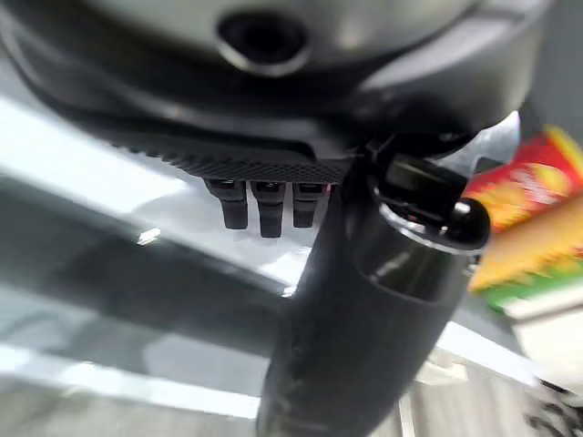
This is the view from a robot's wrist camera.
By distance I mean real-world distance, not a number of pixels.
* **measured distance the spot at pixel <175, 76> to the spot at pixel <189, 105>:** 0.5 centimetres
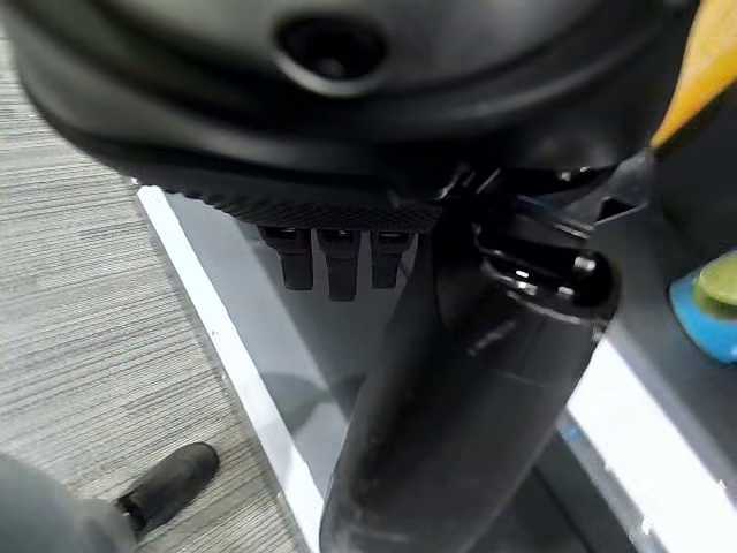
* **measured distance the spot at pixel <441, 439> to the spot at pixel <20, 136>:** 92.4 centimetres
